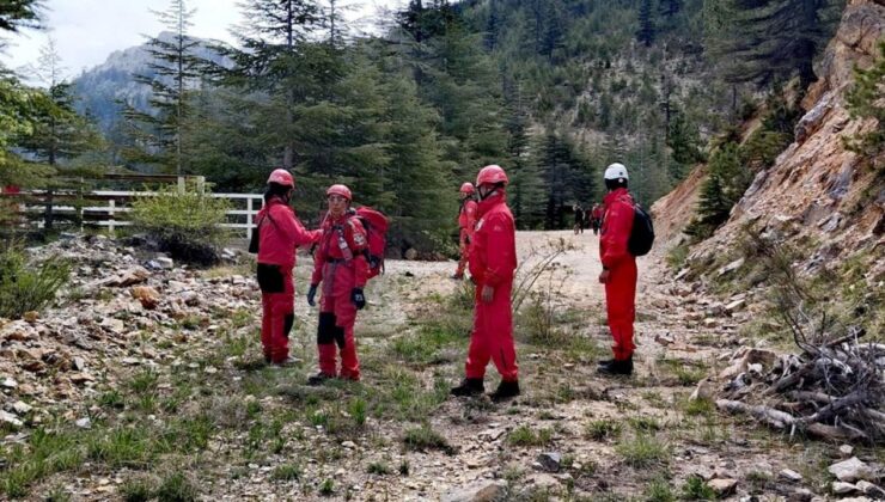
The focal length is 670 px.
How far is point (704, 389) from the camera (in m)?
5.699
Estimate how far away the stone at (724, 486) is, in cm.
387.1
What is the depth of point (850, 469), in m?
3.932
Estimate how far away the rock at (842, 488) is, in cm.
375.2
